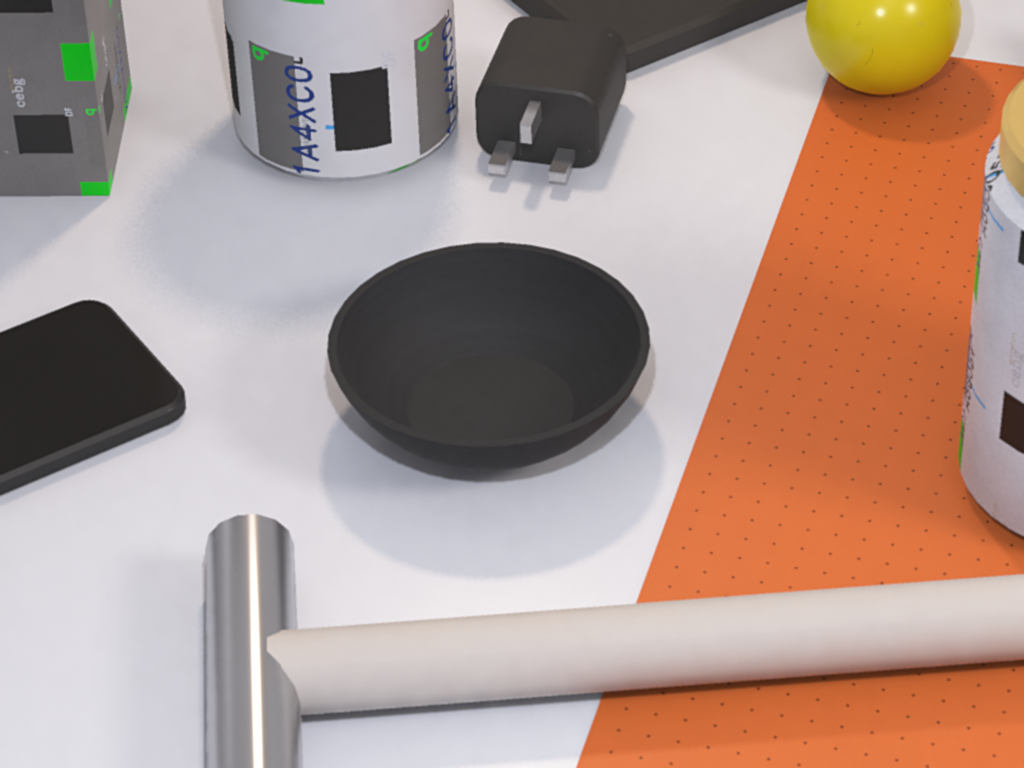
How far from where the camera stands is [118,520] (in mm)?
952

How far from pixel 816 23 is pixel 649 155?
7.7 centimetres

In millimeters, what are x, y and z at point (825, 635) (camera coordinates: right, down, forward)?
(91, 73, 875)

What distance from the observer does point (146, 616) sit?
91.9 centimetres

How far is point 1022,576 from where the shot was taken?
0.89 m

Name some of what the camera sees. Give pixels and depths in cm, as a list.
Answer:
- charger [542,98]: 107.3 cm

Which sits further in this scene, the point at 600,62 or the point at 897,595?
the point at 600,62

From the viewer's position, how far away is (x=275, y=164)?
1085 millimetres

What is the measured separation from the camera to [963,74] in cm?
112.9

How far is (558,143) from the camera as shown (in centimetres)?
108.3

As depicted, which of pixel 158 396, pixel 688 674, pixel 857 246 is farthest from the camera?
pixel 857 246

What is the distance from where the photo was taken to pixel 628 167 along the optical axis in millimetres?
1090

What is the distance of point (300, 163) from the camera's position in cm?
107.8

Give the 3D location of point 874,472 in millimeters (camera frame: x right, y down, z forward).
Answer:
(115, 28, 960)

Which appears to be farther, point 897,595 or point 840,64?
point 840,64

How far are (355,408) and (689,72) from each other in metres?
0.25

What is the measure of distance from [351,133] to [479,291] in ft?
0.31

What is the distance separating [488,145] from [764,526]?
8.53 inches
